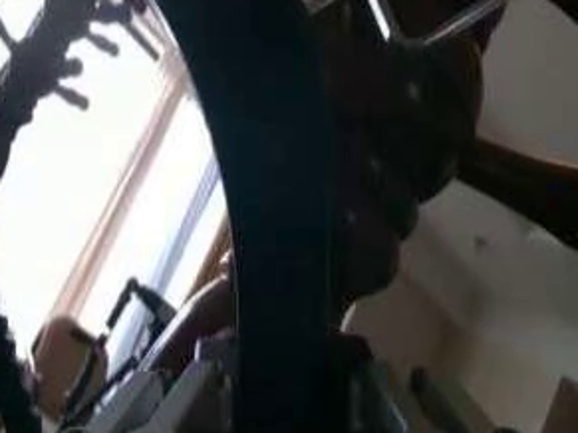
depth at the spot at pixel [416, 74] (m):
0.28
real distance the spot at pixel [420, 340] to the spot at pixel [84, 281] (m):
2.42
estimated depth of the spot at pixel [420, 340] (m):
4.86
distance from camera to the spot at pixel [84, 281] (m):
4.25
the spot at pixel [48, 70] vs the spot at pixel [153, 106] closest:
spot at pixel [48, 70]
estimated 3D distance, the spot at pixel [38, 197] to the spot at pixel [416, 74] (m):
4.39
